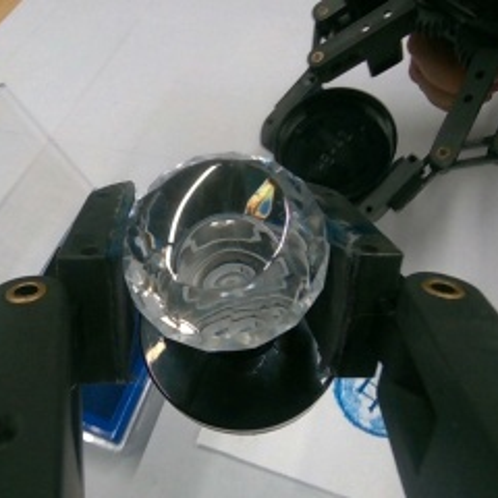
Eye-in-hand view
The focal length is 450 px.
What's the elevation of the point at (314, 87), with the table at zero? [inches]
3.4in.
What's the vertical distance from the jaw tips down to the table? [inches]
5.4in.
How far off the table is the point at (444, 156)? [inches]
3.1in.
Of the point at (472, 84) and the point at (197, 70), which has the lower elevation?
The point at (197, 70).
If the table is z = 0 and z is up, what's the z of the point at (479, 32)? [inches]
4.3in.
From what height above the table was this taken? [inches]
8.8in.
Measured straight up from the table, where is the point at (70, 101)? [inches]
0.0in.
